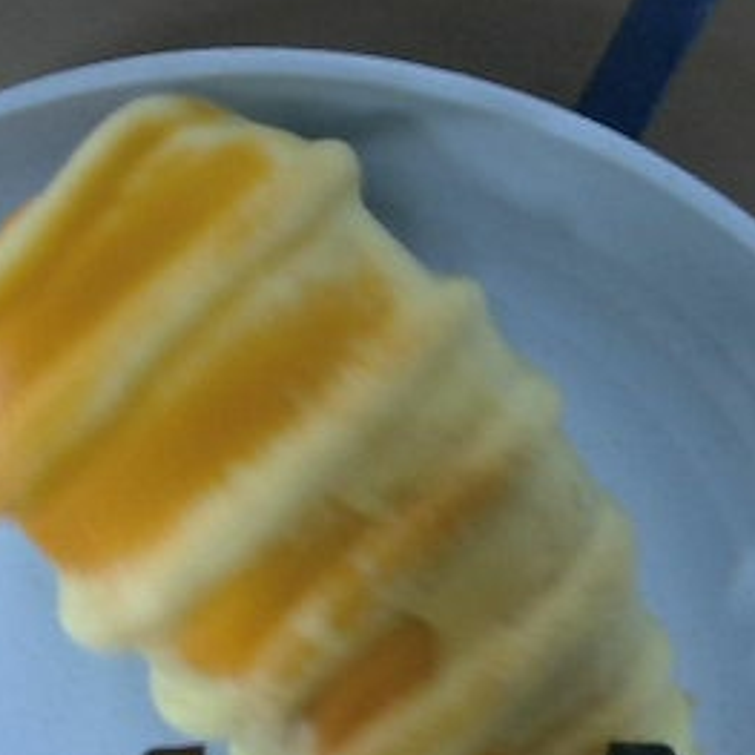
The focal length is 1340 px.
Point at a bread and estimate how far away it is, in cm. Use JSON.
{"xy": [297, 483], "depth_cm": 15.0}
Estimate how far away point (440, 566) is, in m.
0.151
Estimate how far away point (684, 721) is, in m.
0.163
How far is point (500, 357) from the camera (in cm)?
16.0
